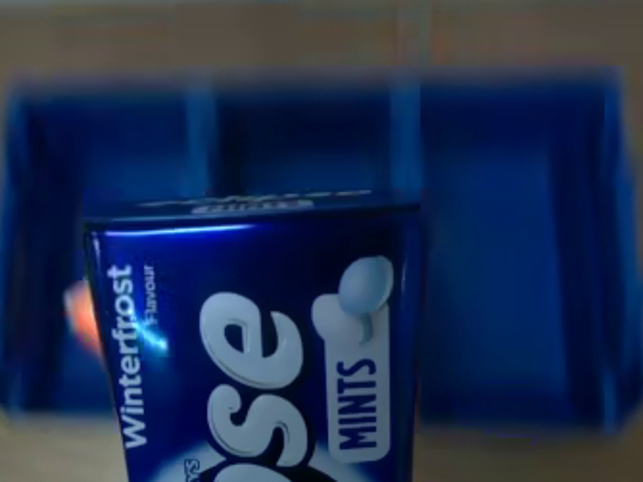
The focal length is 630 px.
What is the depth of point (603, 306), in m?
0.290
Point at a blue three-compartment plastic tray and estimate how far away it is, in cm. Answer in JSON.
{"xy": [526, 231], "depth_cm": 34.9}
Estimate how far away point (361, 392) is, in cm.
6.1
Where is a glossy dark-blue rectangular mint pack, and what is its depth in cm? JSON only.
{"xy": [258, 404], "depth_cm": 6.2}
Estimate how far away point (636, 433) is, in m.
0.325
